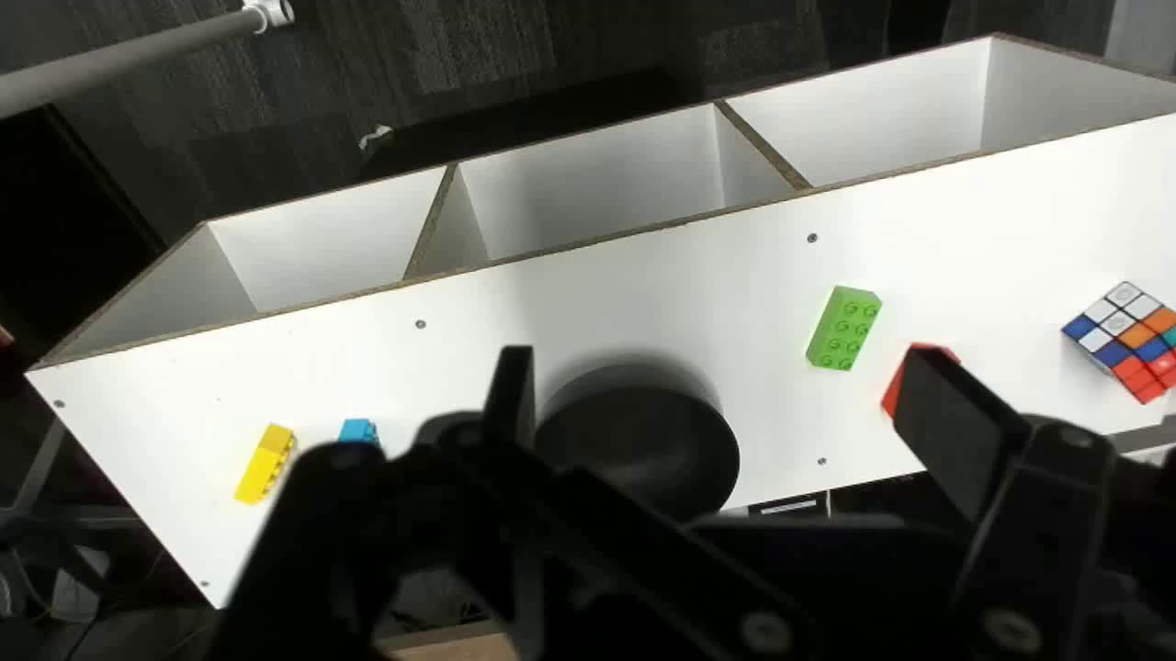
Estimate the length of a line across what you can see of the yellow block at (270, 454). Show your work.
True size ≈ 6.9 cm
Edge pixels: (247, 502), (284, 428)
Size in pixels = √((284 − 247)² + (502 − 428)²) = 83 px
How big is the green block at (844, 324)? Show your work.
True size ≈ 6.8 cm
Edge pixels: (825, 367), (860, 290)
Size in pixels = √((860 − 825)² + (367 − 290)²) = 85 px
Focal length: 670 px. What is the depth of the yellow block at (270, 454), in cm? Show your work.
Distance from the camera = focal length × true size ÷ size in pixels = 670 × 6.9 ÷ 83 = 55.7 cm
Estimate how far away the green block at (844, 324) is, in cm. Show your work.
Distance from the camera = focal length × true size ÷ size in pixels = 670 × 6.8 ÷ 85 = 53.6 cm
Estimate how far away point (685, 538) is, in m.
0.083
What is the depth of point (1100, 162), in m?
0.479
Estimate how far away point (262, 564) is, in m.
0.085
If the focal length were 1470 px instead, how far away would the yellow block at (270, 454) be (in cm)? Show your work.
Distance from the camera = focal length × true size ÷ size in pixels = 1470 × 6.9 ÷ 83 = 122.2 cm
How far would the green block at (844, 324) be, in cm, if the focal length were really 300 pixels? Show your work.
Distance from the camera = focal length × true size ÷ size in pixels = 300 × 6.8 ÷ 85 = 24.0 cm
